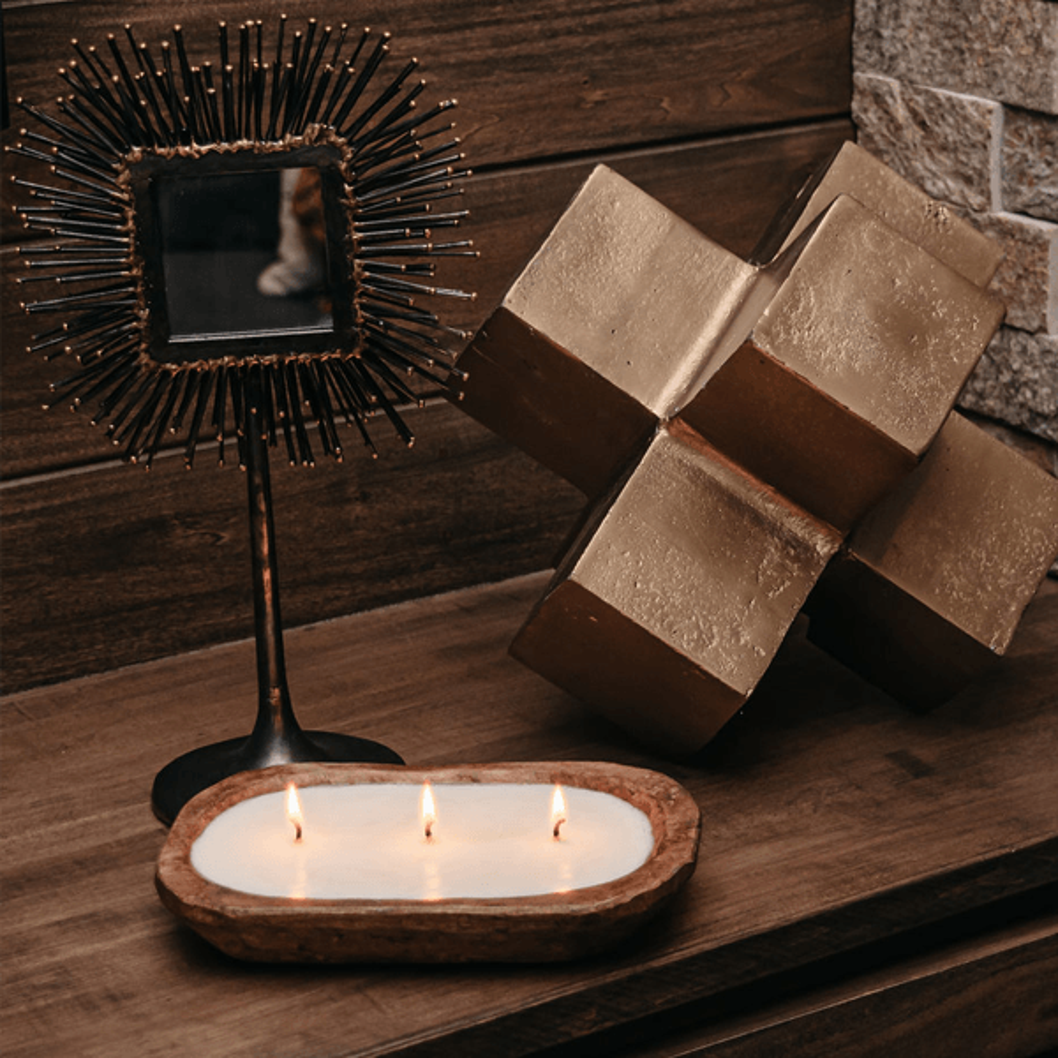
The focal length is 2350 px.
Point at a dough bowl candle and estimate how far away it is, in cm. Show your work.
Position in the image: (427, 859)
Edge pixels: (157, 875), (697, 849)
Apparent span = √((697 − 157)² + (875 − 849)²) = 541 px
Physical span ≈ 24.7 cm
Depth = focal length × physical span / apparent span = 2350 × 24.7 / 541 = 107.3 cm
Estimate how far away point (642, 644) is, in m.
1.157
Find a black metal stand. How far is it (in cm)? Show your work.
Position in the image: (272, 676)
Edge pixels: (254, 394), (254, 767)
Apparent span = 767 − 394 = 373 px
Physical span ≈ 19.3 cm
Depth = focal length × physical span / apparent span = 2350 × 19.3 / 373 = 121.6 cm
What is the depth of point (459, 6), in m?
1.381
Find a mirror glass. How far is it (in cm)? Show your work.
Position in the image: (244, 254)
Edge pixels: (157, 178), (332, 330)
Apparent span = √((332 − 157)² + (330 − 178)²) = 232 px
Physical span ≈ 11.1 cm
Depth = focal length × physical span / apparent span = 2350 × 11.1 / 232 = 112.4 cm
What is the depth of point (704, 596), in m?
1.169
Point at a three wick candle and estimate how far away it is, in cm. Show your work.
Position in the image: (424, 840)
Edge pixels: (191, 850), (653, 836)
Apparent span = √((653 − 191)² + (850 − 836)²) = 462 px
Physical span ≈ 21.5 cm
Depth = focal length × physical span / apparent span = 2350 × 21.5 / 462 = 109.4 cm
